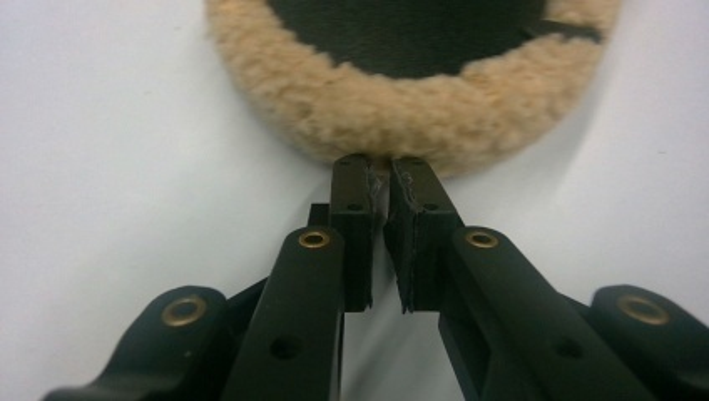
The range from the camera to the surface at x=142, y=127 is 12.6 centimetres.
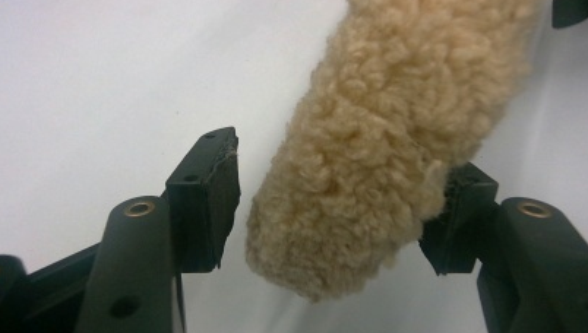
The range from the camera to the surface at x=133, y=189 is 17.1 centimetres.
